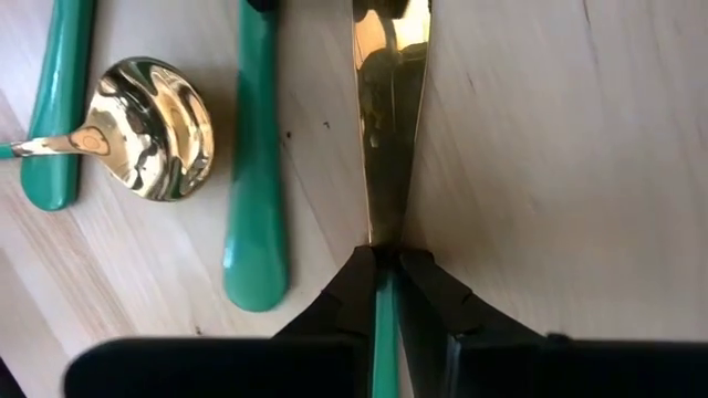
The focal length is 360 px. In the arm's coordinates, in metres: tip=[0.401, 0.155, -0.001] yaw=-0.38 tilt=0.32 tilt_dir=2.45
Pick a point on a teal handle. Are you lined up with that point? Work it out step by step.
Teal handle: pixel (385, 332)
Going straight down, the gripper lands at: (389, 254)
Error right in the image ≈ 0.001 m
Error up in the image ≈ -0.023 m
Image right, in the arm's axes = (cos(yaw), sin(yaw)) = (cos(-0.38), sin(-0.38)) = (0.929, -0.371)
Image up, in the arm's axes = (-sin(yaw), cos(yaw)) = (0.371, 0.929)
Move = error right × image right + error up × image up = 0.001 × (0.929, -0.371) + (-0.023) × (0.371, 0.929) = (-0.008, -0.022) m
Goal = tip + move = (0.401, 0.155) + (-0.008, -0.022) = (0.393, 0.133) m
Length of the move = √((-0.008)² + (-0.022)²) = 0.023 m
Lined up (within 0.02 m)? 0.023 ≥ 0.02, so no
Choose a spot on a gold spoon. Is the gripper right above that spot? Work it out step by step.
Gold spoon: pixel (149, 126)
Going straight down, the gripper lands at: (389, 254)
Error right in the image ≈ -0.059 m
Error up in the image ≈ 0.040 m
Image right, in the arm's axes = (cos(yaw), sin(yaw)) = (cos(-0.38), sin(-0.38)) = (0.929, -0.371)
Image up, in the arm's axes = (-sin(yaw), cos(yaw)) = (0.371, 0.929)
Move = error right × image right + error up × image up = -0.059 × (0.929, -0.371) + 0.040 × (0.371, 0.929) = (-0.040, 0.059) m
Goal = tip + move = (0.401, 0.155) + (-0.040, 0.059) = (0.361, 0.214) m
Length of the move = √((-0.040)² + 0.059²) = 0.071 m
Lined up (within 0.02 m)? 0.071 ≥ 0.02, so no
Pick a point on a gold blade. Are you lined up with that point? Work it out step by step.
Gold blade: pixel (388, 122)
Going straight down, the gripper lands at: (389, 254)
Error right in the image ≈ 0.000 m
Error up in the image ≈ 0.041 m
Image right, in the arm's axes = (cos(yaw), sin(yaw)) = (cos(-0.38), sin(-0.38)) = (0.929, -0.371)
Image up, in the arm's axes = (-sin(yaw), cos(yaw)) = (0.371, 0.929)
Move = error right × image right + error up × image up = 0.000 × (0.929, -0.371) + 0.041 × (0.371, 0.929) = (0.015, 0.038) m
Goal = tip + move = (0.401, 0.155) + (0.015, 0.038) = (0.416, 0.193) m
Length of the move = √(0.015² + 0.038²) = 0.041 m
Lined up (within 0.02 m)? 0.041 ≥ 0.02, so no
